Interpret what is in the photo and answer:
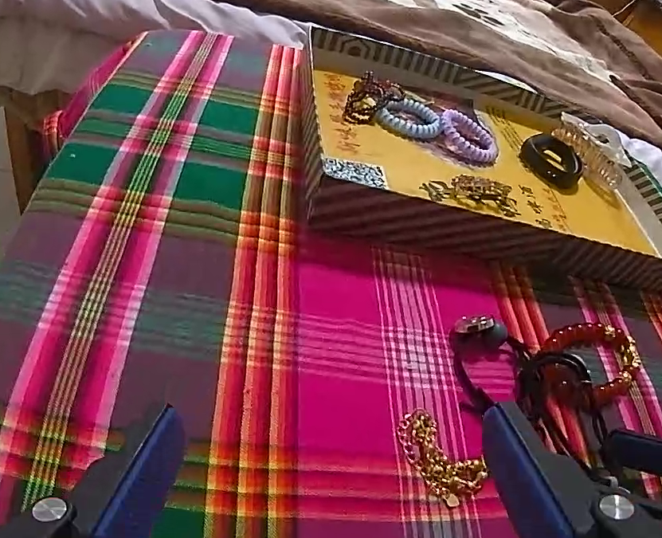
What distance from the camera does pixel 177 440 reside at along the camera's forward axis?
0.110 metres

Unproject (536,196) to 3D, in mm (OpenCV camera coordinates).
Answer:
(156, -55, 347)

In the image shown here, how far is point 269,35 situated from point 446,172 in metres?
0.380

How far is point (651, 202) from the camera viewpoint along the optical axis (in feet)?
1.254

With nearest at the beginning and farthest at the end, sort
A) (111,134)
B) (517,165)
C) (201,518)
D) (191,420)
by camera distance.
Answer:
(201,518) → (191,420) → (111,134) → (517,165)

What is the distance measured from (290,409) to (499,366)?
10.7 centimetres

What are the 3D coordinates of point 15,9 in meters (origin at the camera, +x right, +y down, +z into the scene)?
(-0.412, -0.340, 0.476)

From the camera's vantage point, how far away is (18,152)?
0.663m

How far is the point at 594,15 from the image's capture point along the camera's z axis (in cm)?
147.6

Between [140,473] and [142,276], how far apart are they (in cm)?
12.9

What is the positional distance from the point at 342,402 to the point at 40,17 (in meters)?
0.617

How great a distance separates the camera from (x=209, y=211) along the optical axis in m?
0.243

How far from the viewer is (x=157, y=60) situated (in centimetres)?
34.4

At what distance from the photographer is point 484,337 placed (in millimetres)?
232

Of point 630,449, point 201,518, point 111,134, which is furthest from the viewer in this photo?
point 111,134

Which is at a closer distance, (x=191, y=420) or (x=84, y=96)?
(x=191, y=420)

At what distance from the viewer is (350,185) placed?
0.764 feet

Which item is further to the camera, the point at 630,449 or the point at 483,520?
the point at 630,449

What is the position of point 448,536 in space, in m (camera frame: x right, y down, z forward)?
(0.043, 0.099, 0.158)

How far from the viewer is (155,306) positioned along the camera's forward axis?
0.639 feet

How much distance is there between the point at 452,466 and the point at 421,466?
1.3cm

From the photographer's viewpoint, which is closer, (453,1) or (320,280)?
(320,280)

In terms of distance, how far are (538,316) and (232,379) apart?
17.5 cm
